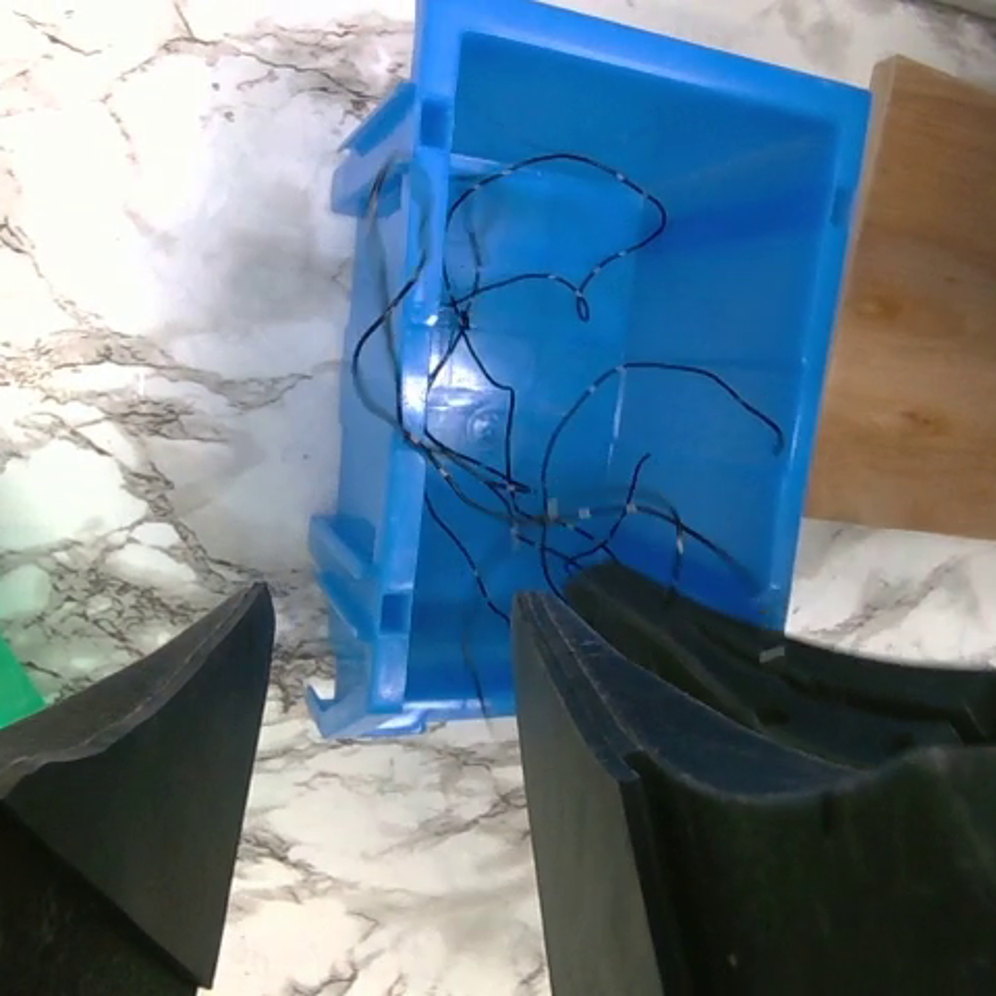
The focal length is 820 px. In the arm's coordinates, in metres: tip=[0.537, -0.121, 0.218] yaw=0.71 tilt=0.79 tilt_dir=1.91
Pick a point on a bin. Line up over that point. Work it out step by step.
Bin: pixel (739, 229)
Going straight down, the gripper lands at: (250, 488)
Gap right in the image ≈ 0.166 m
Gap up in the image ≈ 0.097 m
Image right, in the arm's axes = (cos(yaw), sin(yaw)) = (cos(0.71), sin(0.71)) = (0.758, 0.652)
Image up, in the arm's axes = (-sin(yaw), cos(yaw)) = (-0.652, 0.758)
Move = gap right × image right + gap up × image up = 0.166 × (0.758, 0.652) + 0.097 × (-0.652, 0.758) = (0.063, 0.182) m
Goal = tip + move = (0.537, -0.121) + (0.063, 0.182) = (0.600, 0.061) m
Distance to move = √(0.063² + 0.182²) = 0.193 m
Already lined up (within 0.02 m)? 0.193 ≥ 0.02, so no
